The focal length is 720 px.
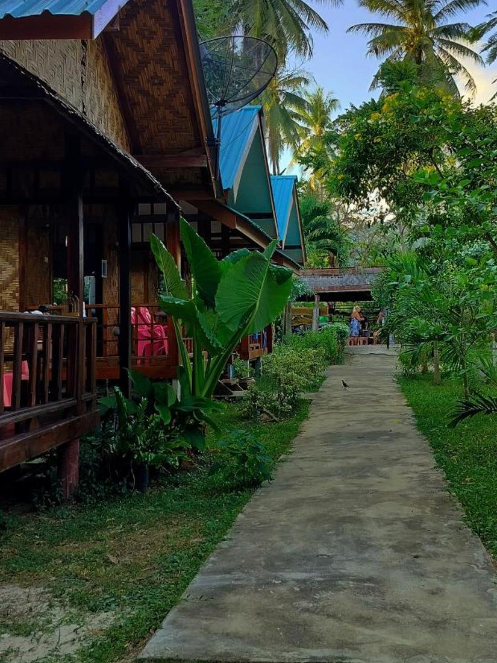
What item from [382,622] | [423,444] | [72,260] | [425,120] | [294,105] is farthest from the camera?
[294,105]

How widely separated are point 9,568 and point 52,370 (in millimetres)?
2975

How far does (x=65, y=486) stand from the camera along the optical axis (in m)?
6.77

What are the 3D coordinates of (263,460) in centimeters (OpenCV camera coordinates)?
(16, 121, 701)

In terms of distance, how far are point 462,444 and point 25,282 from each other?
19.8 ft

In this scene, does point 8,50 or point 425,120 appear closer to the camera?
point 8,50

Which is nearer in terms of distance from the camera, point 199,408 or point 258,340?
point 199,408

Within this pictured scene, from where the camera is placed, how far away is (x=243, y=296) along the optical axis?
267 inches

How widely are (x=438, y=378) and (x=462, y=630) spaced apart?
1376cm

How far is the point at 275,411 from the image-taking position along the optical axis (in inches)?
461

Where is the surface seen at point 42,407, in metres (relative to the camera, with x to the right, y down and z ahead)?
(-1.62, 0.59, 6.03)

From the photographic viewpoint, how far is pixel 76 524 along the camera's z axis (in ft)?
19.7

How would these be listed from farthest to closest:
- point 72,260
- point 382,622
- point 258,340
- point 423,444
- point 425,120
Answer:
point 258,340 > point 425,120 > point 423,444 > point 72,260 > point 382,622

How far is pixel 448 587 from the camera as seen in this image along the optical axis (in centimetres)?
409

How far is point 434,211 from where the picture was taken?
10.3 meters

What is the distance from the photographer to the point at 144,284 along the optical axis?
1375 centimetres

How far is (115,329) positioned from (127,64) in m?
4.38

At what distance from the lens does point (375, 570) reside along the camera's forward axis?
447 centimetres

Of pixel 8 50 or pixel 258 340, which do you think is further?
pixel 258 340

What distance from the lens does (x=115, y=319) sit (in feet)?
39.1

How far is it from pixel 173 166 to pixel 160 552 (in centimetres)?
614

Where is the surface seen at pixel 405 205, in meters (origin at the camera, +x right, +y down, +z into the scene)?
(2.70, -2.17, 12.16)

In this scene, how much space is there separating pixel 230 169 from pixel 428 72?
20589 mm
